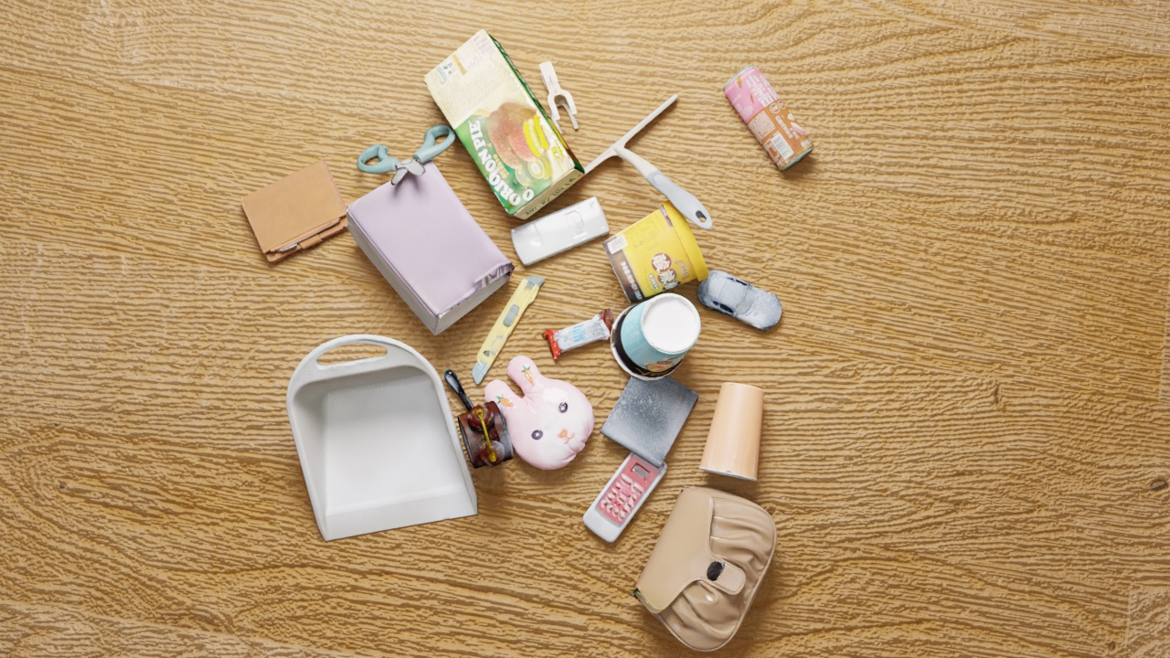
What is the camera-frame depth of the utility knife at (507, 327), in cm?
118.0
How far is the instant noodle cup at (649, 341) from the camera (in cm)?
111.3
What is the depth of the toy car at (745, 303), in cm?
116.8
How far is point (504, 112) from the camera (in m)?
1.12
